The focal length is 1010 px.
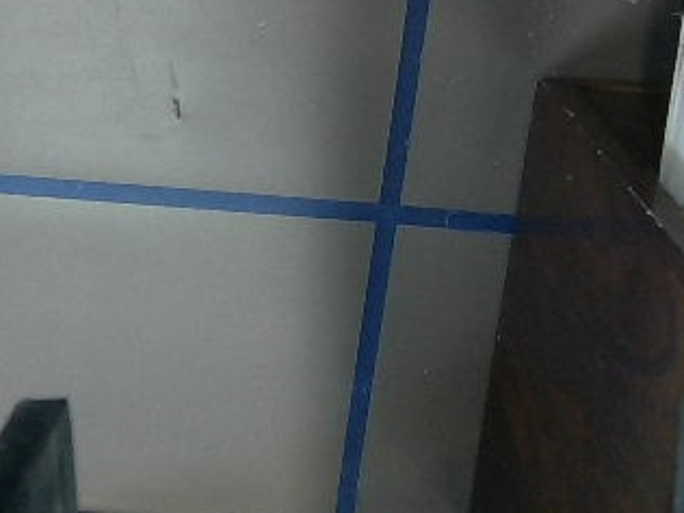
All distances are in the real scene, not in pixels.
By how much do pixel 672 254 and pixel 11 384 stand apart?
13.45 inches

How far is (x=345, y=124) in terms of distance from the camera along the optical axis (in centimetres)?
46.0

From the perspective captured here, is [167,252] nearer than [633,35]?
No

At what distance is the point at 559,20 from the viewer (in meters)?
0.44

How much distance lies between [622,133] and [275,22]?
0.15 m

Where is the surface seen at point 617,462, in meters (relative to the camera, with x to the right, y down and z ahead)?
(0.092, 0.068, 0.350)

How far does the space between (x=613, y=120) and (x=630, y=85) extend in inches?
2.23

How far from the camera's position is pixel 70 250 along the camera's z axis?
48.1 centimetres

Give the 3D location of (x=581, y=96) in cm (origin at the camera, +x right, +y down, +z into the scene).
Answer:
(10.2, -6.8, 43.1)

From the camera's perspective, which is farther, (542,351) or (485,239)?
(485,239)

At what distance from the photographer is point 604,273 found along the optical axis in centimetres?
36.7

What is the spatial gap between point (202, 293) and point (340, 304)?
0.223 feet

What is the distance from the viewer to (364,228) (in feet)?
1.59

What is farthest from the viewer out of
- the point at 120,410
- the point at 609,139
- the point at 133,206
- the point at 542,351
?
the point at 120,410

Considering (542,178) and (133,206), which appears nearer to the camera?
(542,178)

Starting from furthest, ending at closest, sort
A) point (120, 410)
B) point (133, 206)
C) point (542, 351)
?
point (120, 410) > point (133, 206) > point (542, 351)

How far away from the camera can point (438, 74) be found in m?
0.45

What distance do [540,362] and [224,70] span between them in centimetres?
18.7

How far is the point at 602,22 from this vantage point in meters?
0.45

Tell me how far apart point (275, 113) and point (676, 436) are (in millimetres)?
229

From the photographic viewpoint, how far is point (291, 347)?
513mm

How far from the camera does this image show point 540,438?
0.44 metres

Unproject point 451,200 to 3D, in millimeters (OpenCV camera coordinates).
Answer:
(52, -27, 481)
